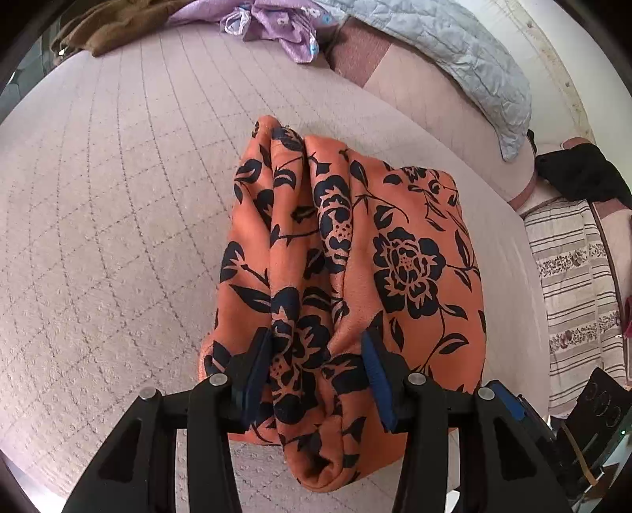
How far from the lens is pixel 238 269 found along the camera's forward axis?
12.5 centimetres

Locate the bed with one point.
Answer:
(98, 236)

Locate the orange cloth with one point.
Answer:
[395,257]

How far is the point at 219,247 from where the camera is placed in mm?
155

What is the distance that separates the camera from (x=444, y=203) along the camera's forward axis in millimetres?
215

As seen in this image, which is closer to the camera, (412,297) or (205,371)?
(205,371)

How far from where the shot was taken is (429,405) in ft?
0.200

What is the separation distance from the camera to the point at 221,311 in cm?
11.3

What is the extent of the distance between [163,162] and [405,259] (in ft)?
0.648

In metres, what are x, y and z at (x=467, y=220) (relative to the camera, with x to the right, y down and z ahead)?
(0.257, -0.084, 0.350)

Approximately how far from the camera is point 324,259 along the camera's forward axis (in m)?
0.132

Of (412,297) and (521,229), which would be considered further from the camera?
(521,229)

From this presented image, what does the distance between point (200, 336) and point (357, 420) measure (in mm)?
99

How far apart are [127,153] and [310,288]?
187mm

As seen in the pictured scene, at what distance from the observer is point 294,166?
0.463 ft

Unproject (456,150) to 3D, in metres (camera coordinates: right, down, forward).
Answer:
(0.357, -0.302, 0.487)

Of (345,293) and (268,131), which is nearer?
(345,293)

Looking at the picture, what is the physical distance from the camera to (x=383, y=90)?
1.299 feet

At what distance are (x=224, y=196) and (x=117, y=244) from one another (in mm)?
87
